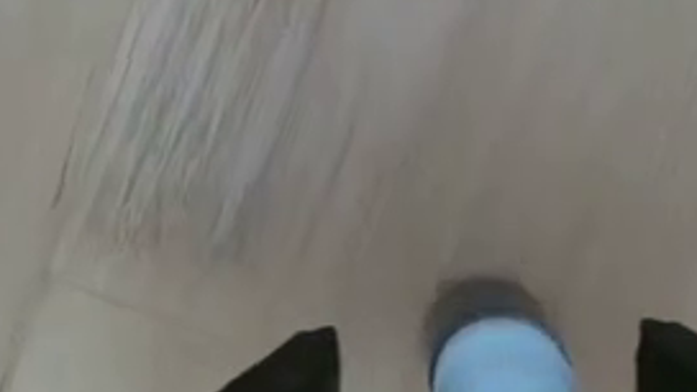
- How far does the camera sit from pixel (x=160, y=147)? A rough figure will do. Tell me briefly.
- 13 centimetres or so.
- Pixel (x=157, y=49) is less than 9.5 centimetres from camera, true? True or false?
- False.
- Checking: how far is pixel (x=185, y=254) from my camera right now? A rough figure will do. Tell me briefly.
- About 13 centimetres from the camera.
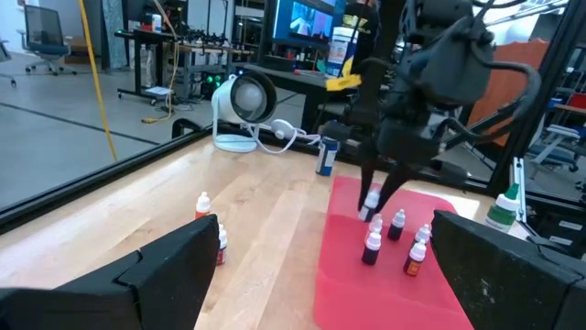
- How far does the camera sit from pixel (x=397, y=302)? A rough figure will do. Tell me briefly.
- 25 centimetres or so.
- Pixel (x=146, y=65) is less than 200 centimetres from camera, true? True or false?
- False.
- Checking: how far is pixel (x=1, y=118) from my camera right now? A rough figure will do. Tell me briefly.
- About 235 centimetres from the camera.
